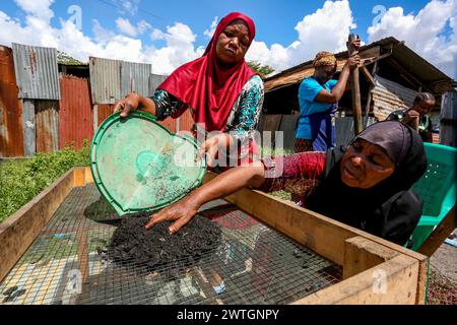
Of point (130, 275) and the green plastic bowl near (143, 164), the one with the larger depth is the green plastic bowl near (143, 164).
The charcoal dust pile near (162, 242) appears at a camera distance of 82.5cm.
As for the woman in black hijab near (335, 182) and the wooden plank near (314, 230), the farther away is the woman in black hijab.
